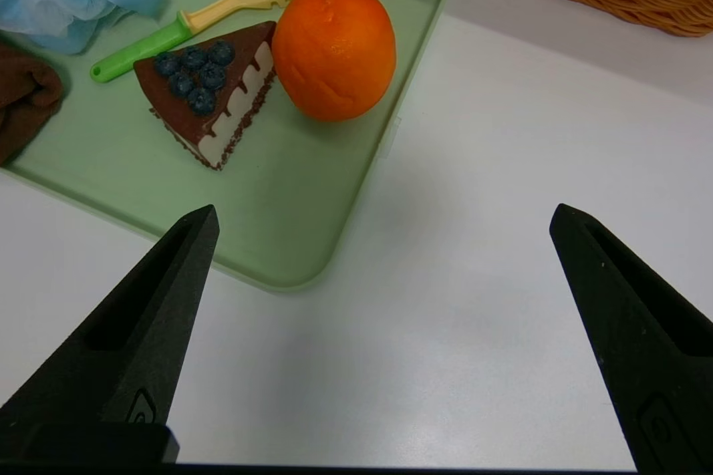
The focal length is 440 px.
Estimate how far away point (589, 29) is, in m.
0.30
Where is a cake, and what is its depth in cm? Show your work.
Pixel: (204, 81)
Edge pixels: (203, 41), (235, 145)
Size in pixels = √((235 - 203)² + (145 - 41)²) = 109 px
True size ≈ 6.5 cm
Distance = focal length × true size / size in pixels = 440 × 6.5 / 109 = 26.2 cm
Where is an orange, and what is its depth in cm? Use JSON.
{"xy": [334, 36], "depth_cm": 22.7}
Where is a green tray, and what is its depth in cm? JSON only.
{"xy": [103, 158], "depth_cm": 30.0}
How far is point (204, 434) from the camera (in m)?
0.27
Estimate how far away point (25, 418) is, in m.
0.06
